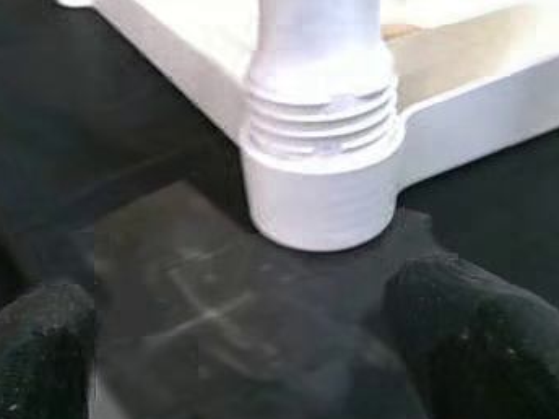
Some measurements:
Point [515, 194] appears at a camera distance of 26 cm.
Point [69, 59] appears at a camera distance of 39 cm.
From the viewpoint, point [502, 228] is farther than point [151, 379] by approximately 5 cm.
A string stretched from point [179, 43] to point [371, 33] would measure 15 cm.
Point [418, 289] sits 9 cm from the camera.
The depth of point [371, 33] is 20 cm.
